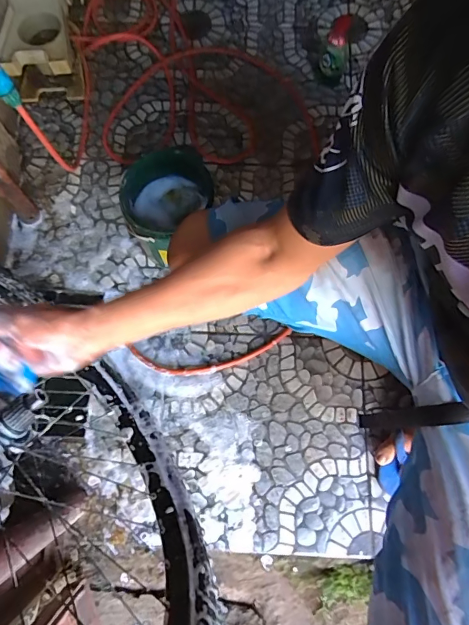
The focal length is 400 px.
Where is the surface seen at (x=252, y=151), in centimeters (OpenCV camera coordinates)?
(4.2, -37.9, 93.7)

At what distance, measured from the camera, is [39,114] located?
0.936 meters

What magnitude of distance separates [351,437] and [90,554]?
0.531 meters

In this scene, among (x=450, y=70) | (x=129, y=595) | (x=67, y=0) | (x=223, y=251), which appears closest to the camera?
(x=450, y=70)

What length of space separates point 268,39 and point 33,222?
729 mm

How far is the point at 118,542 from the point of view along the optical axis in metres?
0.744

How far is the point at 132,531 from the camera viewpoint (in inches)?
29.21

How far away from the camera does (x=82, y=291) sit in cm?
85.6

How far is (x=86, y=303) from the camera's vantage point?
852 mm

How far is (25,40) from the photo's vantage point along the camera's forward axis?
919mm

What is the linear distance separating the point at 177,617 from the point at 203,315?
355 millimetres

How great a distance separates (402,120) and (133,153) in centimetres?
80.4

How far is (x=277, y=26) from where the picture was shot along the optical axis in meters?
0.998

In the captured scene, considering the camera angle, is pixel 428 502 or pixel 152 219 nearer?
pixel 428 502

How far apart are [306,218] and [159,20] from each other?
37.74 inches

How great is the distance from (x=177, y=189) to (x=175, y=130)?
23.0 centimetres

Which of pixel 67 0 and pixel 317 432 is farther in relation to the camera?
pixel 67 0

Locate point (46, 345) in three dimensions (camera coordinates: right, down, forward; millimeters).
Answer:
(-210, 37, 446)

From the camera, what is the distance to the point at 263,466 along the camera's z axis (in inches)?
30.42

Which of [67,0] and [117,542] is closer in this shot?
[117,542]

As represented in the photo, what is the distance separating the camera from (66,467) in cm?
76.1

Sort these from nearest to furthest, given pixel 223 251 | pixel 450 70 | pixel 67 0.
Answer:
1. pixel 450 70
2. pixel 223 251
3. pixel 67 0

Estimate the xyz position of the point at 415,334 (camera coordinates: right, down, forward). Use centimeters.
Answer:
(22.8, 2.7, 51.6)
